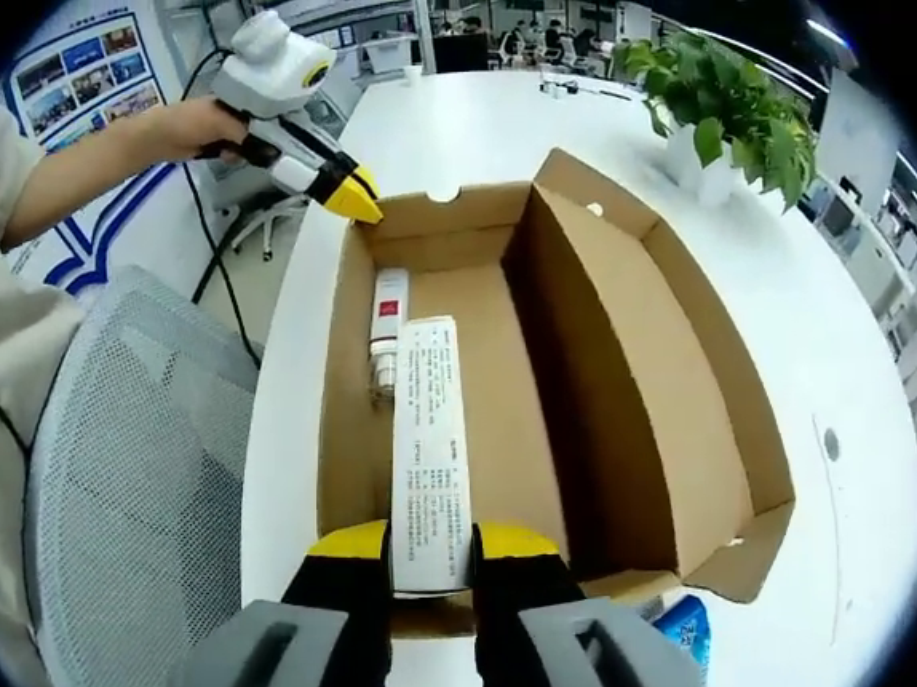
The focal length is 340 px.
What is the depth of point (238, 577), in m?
0.221
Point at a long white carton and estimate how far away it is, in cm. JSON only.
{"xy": [433, 532], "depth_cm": 10.5}
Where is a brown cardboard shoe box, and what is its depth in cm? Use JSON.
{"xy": [625, 438], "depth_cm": 15.2}
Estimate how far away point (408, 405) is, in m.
0.130
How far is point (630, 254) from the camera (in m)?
0.244
